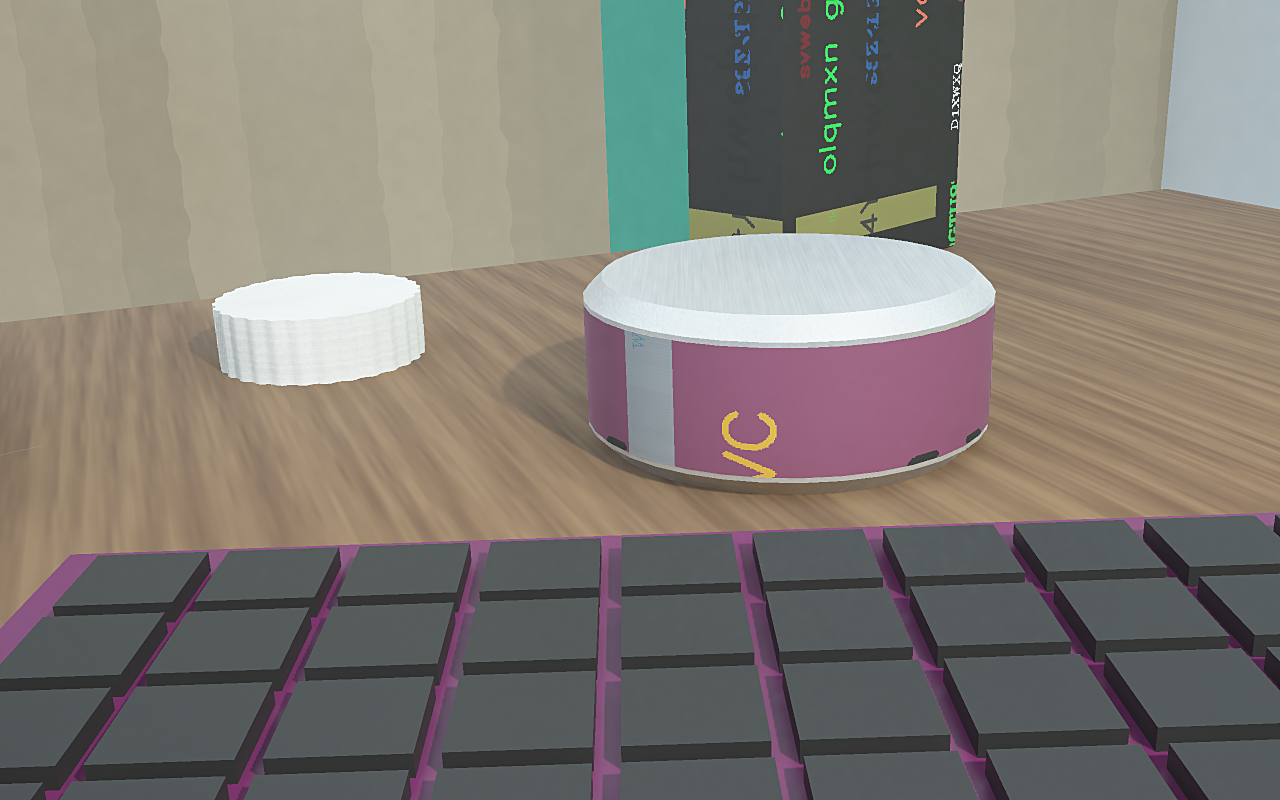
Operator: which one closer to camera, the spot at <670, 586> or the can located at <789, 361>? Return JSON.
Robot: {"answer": "spot at <670, 586>"}
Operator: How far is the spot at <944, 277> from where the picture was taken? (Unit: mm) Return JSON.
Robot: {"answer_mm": 261}
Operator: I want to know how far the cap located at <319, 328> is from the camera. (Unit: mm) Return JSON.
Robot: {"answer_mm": 322}
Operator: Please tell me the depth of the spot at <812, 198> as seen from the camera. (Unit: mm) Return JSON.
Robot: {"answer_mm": 397}
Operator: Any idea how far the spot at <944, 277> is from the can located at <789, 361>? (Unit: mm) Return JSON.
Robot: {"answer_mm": 46}
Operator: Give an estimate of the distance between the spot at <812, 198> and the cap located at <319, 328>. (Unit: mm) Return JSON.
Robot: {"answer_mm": 157}
